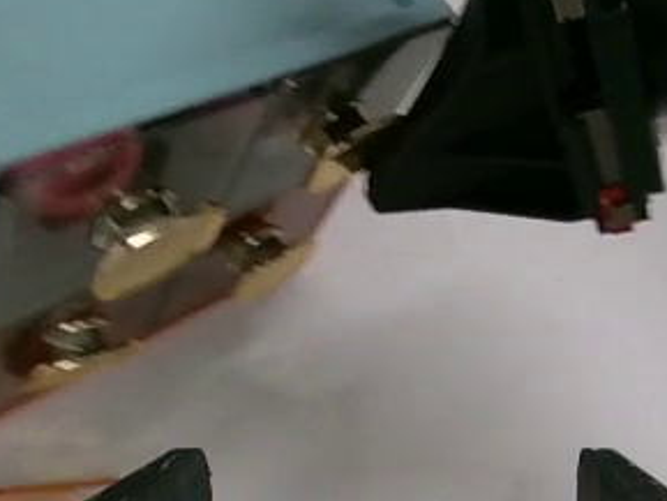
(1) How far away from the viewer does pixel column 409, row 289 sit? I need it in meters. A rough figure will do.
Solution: 0.43 metres.
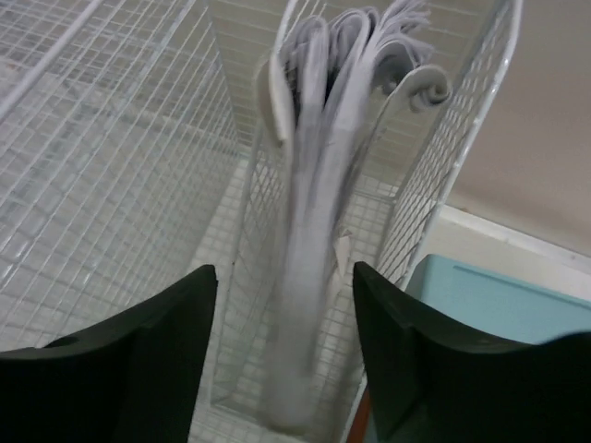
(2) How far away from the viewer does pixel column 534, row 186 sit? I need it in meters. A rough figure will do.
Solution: 0.34 metres.
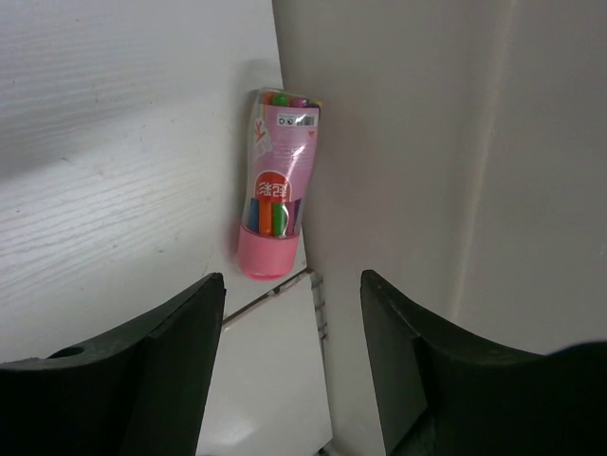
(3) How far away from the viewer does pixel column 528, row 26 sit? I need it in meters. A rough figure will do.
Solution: 0.15 metres.
